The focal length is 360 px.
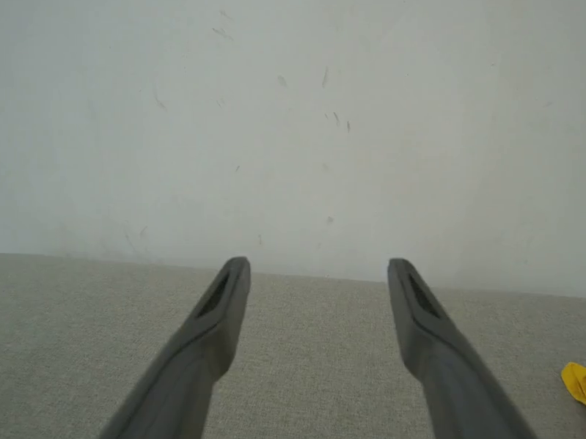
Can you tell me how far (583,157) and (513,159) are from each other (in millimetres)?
94

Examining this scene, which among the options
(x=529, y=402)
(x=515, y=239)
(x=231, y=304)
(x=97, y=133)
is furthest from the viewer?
(x=97, y=133)

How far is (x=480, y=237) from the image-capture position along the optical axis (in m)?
0.55

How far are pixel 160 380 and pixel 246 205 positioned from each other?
22.16 inches

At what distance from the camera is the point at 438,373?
0.228ft

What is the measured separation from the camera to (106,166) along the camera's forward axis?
0.66 meters

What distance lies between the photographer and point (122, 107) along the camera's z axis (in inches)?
23.94

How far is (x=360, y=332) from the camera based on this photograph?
0.37m

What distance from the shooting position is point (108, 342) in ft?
1.22

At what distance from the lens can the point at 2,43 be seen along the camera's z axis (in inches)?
23.96

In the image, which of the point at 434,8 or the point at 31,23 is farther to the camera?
the point at 31,23

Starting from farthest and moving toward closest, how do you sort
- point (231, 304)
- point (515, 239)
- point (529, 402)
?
point (515, 239) → point (529, 402) → point (231, 304)

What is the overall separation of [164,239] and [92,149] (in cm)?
19.9

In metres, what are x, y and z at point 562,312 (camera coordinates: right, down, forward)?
(0.325, 0.113, 0.406)

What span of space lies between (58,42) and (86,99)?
0.09 m

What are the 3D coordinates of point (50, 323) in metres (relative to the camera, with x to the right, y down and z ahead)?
(-0.265, 0.114, 0.408)

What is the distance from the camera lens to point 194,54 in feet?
1.79

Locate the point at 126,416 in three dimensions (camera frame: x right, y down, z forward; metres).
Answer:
(-0.028, 0.033, 0.062)

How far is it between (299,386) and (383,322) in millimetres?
126

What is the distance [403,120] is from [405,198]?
0.392 feet

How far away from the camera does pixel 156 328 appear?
0.39 meters

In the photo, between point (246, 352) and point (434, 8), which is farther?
point (434, 8)

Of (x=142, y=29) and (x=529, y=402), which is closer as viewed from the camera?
(x=529, y=402)
